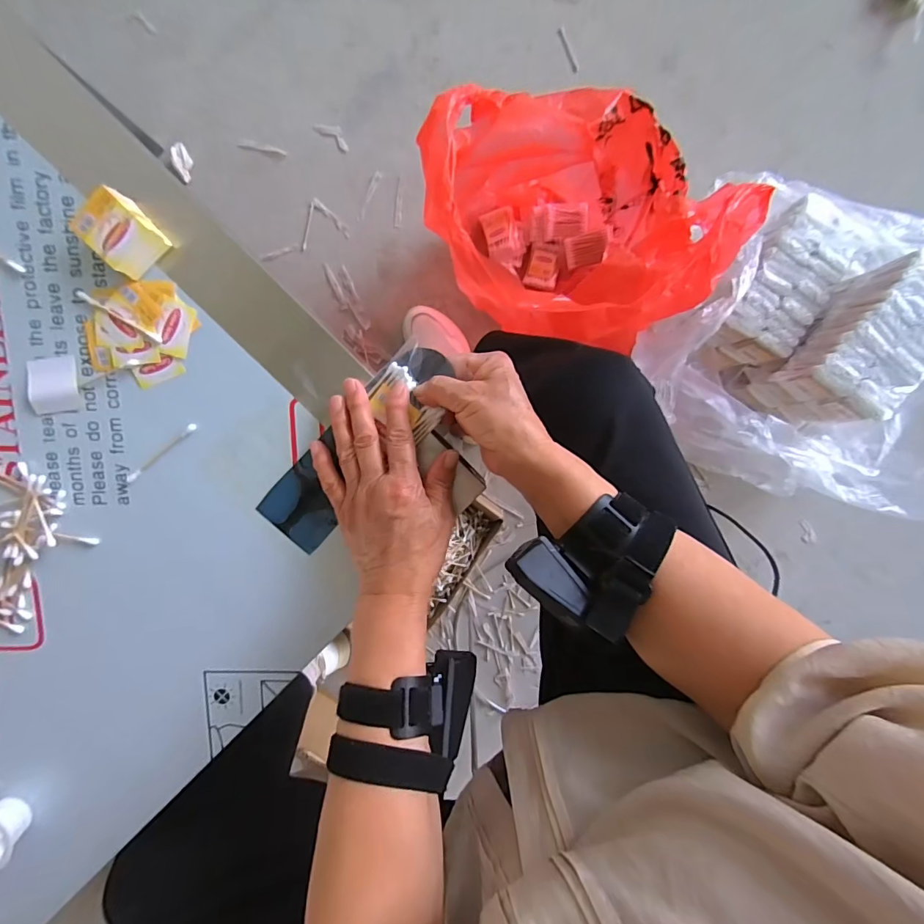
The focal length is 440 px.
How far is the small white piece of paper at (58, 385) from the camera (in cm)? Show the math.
Opposite edges: (54, 356), (54, 414)
Actual size ≈ 4.6 cm
Size in pixels = 414 - 356 = 58 px
Depth = focal length × actual size / size in pixels = 440 × 4.6 / 58 = 34.9 cm
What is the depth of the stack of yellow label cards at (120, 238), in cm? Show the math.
Opposite edges: (85, 198), (153, 266)
Actual size ≈ 7.1 cm
Size in pixels = √((153 - 85)² + (266 - 198)²) = 96 px
Depth = focal length × actual size / size in pixels = 440 × 7.1 / 96 = 32.5 cm
